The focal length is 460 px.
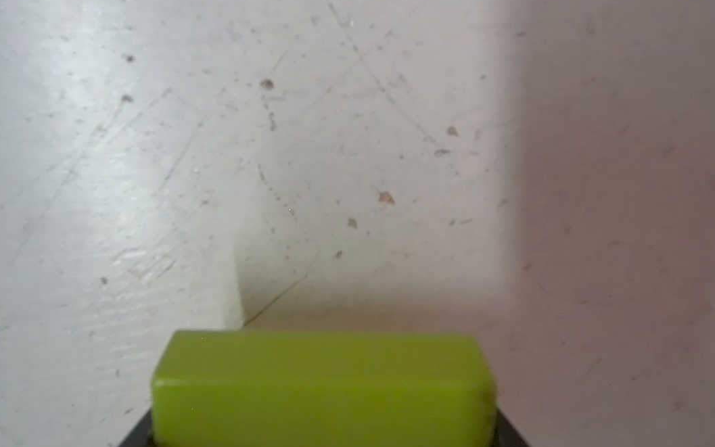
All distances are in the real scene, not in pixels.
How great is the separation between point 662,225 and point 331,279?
0.082 meters

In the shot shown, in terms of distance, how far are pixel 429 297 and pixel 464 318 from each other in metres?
0.011

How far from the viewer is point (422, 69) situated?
0.095 m

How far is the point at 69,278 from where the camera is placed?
0.350ft

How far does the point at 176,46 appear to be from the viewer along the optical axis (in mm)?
88

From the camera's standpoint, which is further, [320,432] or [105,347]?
[105,347]

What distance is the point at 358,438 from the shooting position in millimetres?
84

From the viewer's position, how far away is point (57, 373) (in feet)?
0.383

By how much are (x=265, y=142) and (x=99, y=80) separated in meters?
0.036

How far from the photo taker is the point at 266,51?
90 millimetres

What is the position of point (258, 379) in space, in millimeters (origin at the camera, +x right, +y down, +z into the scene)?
(-17, 25, 81)

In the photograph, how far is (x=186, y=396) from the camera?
0.263ft

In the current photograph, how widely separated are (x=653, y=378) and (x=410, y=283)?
7.7 centimetres

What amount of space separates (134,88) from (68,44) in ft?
0.049

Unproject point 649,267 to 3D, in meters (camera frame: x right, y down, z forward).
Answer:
(0.073, 0.010, 0.120)

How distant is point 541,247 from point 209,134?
82 mm

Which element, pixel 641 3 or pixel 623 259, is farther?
pixel 623 259

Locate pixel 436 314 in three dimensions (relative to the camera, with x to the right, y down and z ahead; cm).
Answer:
(1.9, 2.1, 11.8)

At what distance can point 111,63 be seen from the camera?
0.290 feet

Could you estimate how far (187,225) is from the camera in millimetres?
104

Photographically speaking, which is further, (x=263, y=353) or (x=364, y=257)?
(x=364, y=257)
